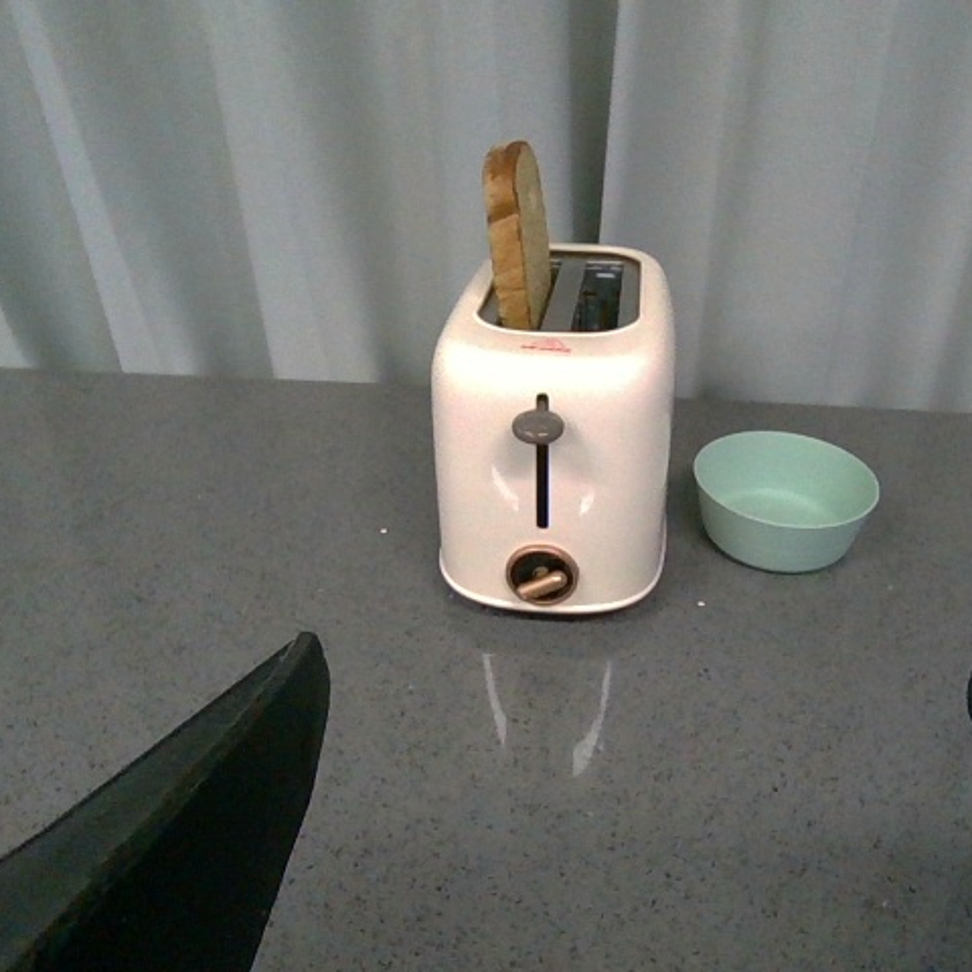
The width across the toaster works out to 12.2 cm.
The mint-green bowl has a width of 11.3 cm.
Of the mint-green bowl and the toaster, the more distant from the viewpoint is the mint-green bowl.
